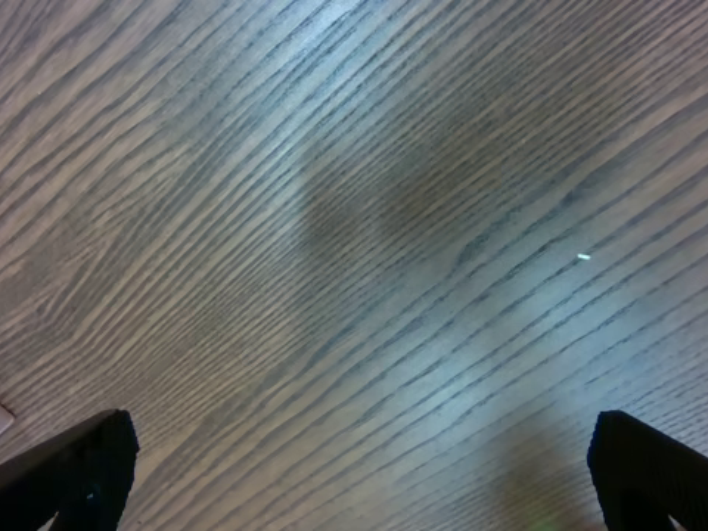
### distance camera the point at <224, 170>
0.19 metres.

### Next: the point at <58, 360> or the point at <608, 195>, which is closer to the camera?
The point at <608, 195>.

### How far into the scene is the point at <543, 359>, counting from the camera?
0.21 metres.

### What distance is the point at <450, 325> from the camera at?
0.20 metres.

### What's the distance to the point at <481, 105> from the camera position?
0.17 metres.

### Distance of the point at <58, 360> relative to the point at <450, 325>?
0.19 metres.

